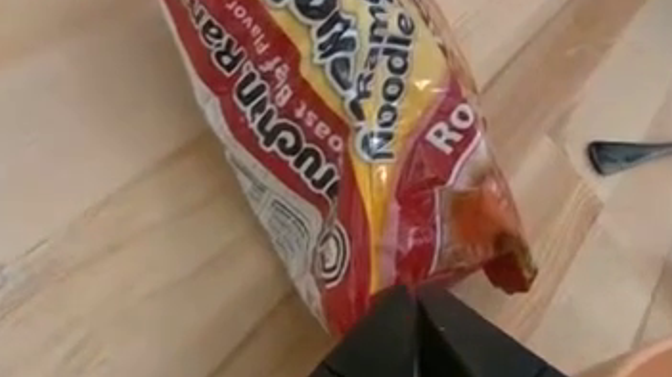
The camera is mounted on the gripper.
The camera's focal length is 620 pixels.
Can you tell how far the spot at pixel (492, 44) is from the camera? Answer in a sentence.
It's 284 millimeters away.

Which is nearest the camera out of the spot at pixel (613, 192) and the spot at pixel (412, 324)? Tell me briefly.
The spot at pixel (412, 324).

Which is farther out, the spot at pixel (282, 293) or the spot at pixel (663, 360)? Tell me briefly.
Looks like the spot at pixel (282, 293).

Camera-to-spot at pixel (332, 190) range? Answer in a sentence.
It's roughly 152 millimeters from the lens.

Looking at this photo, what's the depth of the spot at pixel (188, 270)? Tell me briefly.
Around 173 millimeters.

